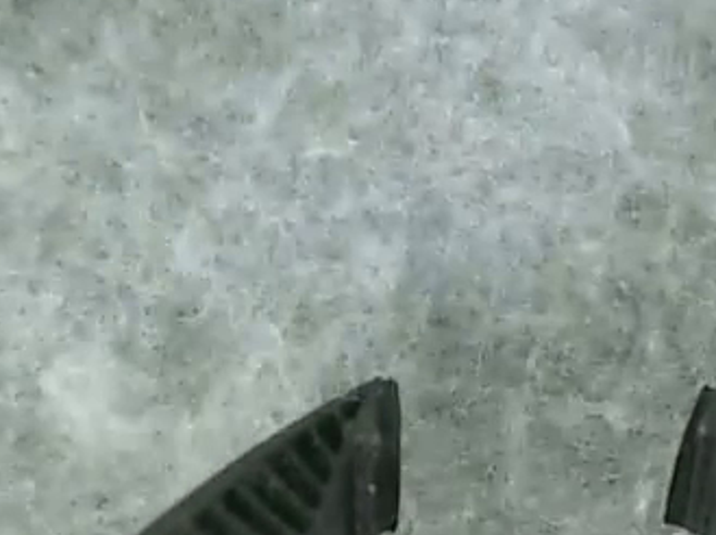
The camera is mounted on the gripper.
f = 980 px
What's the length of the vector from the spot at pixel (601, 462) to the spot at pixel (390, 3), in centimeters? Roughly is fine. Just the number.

9

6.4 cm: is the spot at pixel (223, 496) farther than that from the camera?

yes

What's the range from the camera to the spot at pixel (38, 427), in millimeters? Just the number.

154

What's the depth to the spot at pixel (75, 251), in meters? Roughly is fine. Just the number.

0.16

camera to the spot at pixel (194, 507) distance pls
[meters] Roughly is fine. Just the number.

0.11

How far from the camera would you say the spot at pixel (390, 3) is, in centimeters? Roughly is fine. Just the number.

16

